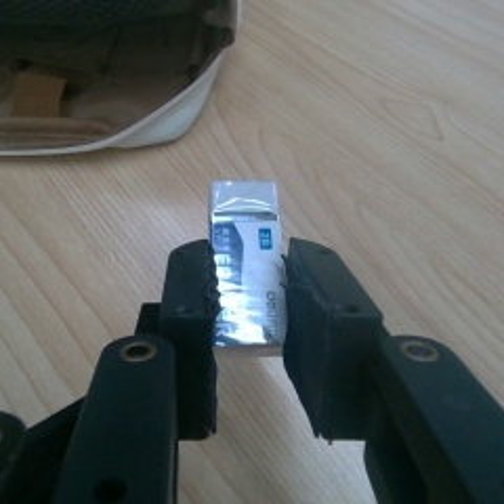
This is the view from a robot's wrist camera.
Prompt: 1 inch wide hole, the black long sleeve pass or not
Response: This photo doesn't show any black long sleeve.

